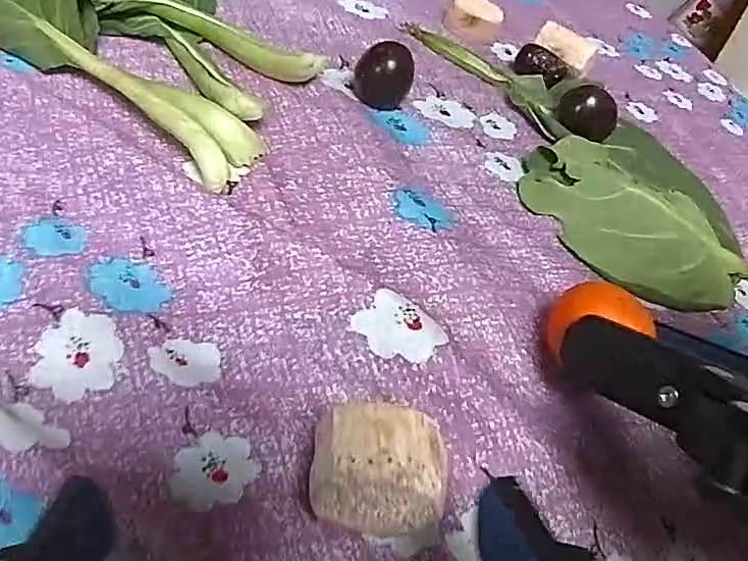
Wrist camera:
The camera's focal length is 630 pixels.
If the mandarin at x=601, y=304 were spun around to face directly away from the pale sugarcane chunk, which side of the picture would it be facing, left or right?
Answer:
Right
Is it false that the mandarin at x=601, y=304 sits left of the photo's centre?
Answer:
Yes
